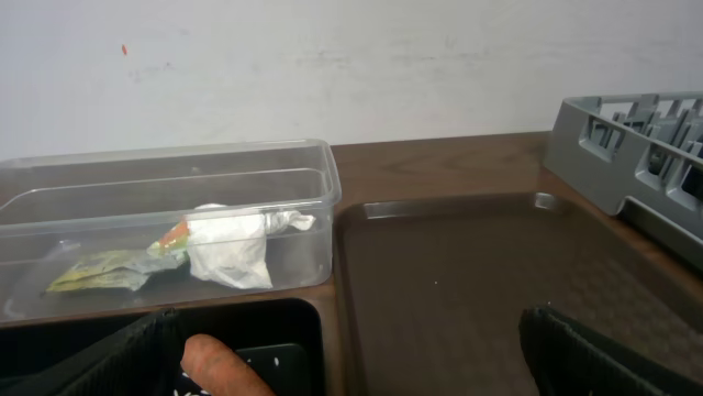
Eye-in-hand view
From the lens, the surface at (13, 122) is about 20.7 in away.
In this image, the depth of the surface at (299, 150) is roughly 15.6 in.
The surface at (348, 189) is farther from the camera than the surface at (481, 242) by 4.1 in.
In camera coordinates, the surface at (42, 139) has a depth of 21.4 in.
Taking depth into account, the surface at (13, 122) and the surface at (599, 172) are 32.5 in apart.
